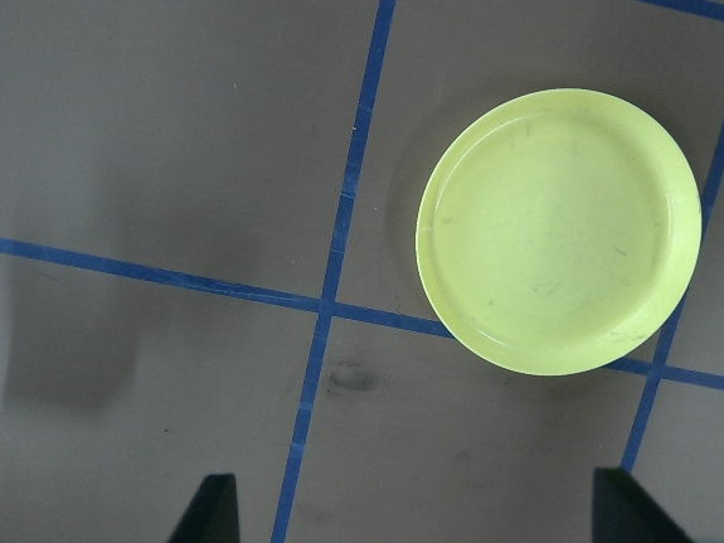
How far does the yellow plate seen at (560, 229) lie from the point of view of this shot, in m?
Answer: ~0.386 m
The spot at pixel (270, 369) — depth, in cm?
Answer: ~40.5 cm
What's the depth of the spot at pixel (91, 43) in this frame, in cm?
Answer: ~36.1 cm
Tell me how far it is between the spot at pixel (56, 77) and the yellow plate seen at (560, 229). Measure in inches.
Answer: ~13.3 in
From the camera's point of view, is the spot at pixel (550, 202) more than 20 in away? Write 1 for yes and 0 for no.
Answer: 0
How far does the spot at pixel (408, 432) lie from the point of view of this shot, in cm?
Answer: ~41.6 cm
